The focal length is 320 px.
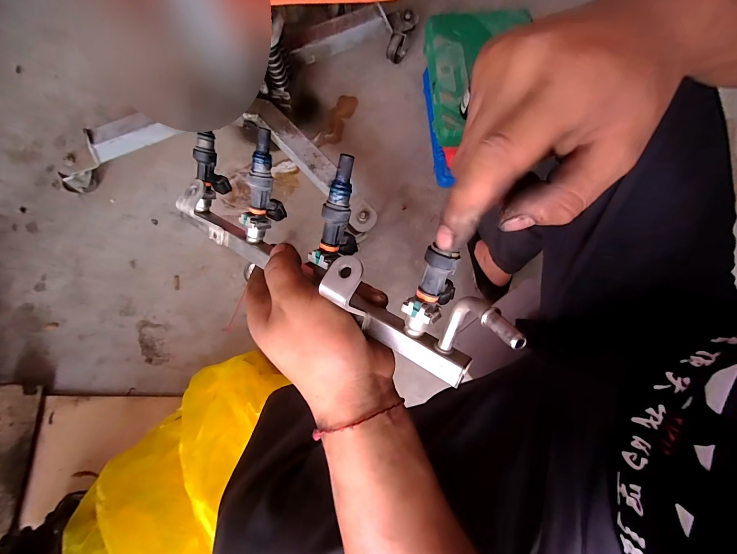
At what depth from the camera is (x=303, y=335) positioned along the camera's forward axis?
0.611ft

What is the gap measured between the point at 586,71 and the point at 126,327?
0.929 metres

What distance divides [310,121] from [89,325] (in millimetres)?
740

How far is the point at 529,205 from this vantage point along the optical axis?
0.160 m

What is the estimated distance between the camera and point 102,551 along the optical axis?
0.488 metres

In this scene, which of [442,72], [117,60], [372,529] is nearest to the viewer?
[372,529]

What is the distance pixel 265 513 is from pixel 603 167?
0.969 feet

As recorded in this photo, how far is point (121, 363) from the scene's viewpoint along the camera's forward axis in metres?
0.743

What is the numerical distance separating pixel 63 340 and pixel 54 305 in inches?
3.49

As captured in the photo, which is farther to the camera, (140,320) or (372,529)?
(140,320)

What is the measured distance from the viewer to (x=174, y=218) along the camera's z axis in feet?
2.678

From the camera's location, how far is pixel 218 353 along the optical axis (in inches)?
29.07

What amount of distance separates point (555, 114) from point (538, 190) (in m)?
0.038

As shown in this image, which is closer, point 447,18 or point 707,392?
point 707,392

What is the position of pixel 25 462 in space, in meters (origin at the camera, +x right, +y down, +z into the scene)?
(-0.710, 0.383, 0.671)

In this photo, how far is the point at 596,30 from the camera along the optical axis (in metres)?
0.126

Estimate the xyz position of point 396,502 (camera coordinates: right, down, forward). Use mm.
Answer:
(15, 123, 178)

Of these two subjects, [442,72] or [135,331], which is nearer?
[442,72]

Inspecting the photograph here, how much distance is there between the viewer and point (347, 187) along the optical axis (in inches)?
7.85

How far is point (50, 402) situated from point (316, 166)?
2.599 ft

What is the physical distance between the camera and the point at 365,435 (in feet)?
0.580

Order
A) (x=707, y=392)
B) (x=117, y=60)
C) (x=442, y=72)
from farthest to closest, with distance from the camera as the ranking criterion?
(x=117, y=60), (x=442, y=72), (x=707, y=392)

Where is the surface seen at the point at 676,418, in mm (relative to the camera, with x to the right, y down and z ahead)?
(245, 112, 257)
